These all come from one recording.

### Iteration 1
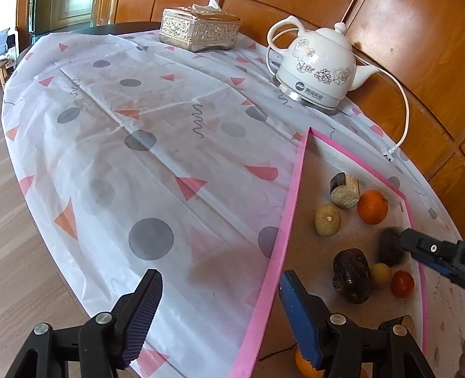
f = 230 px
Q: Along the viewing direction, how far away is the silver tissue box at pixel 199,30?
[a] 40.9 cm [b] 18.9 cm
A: a

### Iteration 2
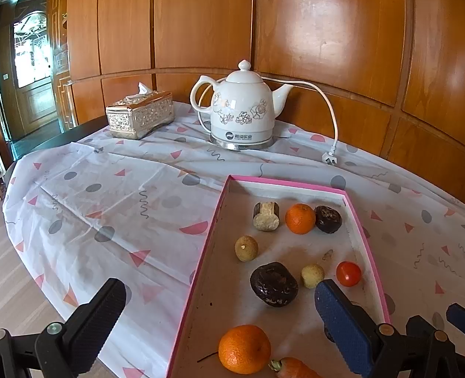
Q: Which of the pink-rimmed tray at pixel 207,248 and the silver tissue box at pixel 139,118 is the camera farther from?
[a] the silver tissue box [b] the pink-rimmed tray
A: a
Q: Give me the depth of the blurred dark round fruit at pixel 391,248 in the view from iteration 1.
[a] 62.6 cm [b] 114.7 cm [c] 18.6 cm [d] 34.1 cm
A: c
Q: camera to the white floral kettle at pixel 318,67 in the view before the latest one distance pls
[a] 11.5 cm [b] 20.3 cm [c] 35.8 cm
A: c
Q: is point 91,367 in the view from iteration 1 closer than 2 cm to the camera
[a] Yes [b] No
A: b
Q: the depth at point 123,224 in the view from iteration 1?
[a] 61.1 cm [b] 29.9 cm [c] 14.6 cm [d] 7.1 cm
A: c
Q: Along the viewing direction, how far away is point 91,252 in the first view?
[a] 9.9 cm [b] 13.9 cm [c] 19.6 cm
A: b
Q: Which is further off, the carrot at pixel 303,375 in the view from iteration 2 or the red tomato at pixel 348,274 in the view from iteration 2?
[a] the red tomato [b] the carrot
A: a
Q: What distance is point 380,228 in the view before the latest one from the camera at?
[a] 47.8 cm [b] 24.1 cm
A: b
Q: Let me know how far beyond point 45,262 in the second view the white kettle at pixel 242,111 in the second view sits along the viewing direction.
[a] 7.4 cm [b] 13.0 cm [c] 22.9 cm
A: c
